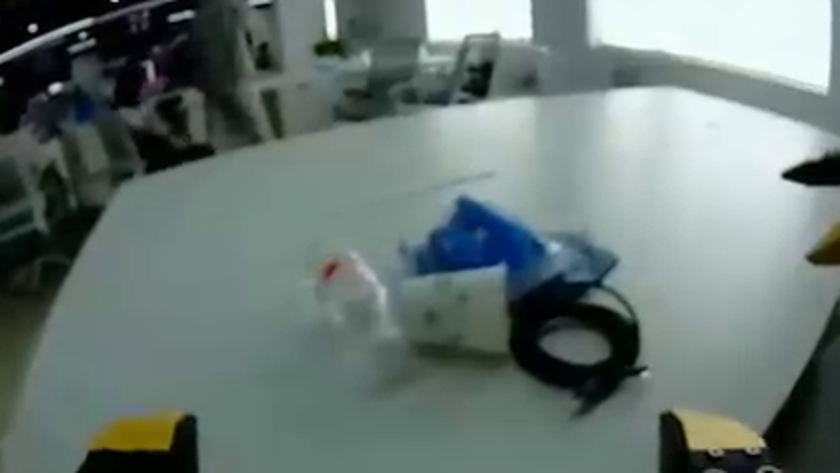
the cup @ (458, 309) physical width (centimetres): 8.5
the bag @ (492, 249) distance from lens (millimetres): 410
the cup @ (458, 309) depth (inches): 12.4
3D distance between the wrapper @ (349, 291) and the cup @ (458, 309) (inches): 3.6
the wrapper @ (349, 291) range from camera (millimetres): 347
